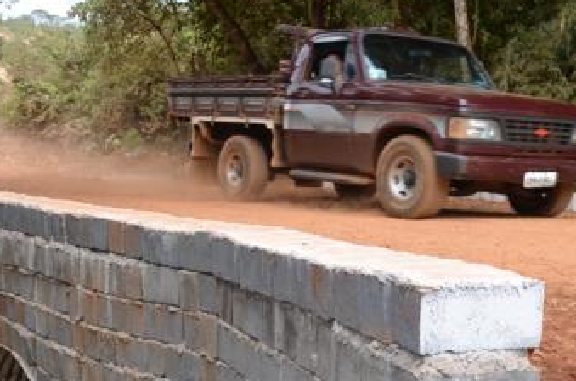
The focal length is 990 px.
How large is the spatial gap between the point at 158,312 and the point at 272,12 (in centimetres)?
1531

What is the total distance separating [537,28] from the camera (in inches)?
525

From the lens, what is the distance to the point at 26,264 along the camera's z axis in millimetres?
7301

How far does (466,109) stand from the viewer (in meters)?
9.07

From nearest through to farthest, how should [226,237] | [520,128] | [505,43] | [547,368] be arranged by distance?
[547,368], [226,237], [520,128], [505,43]

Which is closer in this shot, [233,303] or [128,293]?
[233,303]

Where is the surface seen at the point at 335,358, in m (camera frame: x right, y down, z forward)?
(0.17, 0.61, 3.56)

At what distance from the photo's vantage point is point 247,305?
4.60 meters

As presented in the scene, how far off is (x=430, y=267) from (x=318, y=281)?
0.52 meters

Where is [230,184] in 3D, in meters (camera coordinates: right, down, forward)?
(-0.73, -0.07, 12.66)

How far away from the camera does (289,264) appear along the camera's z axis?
157 inches

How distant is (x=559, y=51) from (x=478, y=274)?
1039 cm

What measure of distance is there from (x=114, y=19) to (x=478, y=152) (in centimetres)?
1718

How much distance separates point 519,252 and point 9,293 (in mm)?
3875

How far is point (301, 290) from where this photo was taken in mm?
3874

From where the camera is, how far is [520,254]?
687cm

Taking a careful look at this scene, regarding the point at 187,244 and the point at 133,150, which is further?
the point at 133,150

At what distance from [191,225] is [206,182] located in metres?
8.30

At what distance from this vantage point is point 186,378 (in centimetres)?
544

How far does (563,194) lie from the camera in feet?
33.6

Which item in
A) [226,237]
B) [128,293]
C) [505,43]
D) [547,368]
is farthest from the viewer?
[505,43]

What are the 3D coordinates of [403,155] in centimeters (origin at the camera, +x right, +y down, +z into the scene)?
(112, -34, 960)

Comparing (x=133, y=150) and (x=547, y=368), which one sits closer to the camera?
(x=547, y=368)
